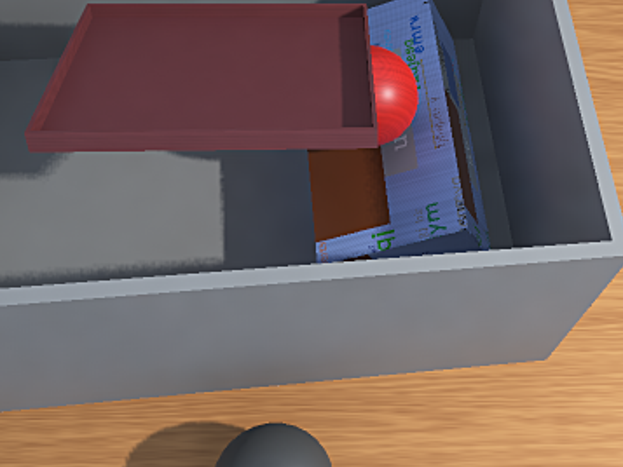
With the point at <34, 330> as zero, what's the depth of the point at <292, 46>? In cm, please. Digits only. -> 6.6
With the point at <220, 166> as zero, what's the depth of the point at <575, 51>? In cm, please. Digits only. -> -16.3
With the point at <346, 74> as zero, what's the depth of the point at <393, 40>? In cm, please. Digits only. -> 9.0
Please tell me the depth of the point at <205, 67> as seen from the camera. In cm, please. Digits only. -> 46.4
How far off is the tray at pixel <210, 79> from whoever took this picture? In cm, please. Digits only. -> 45.4
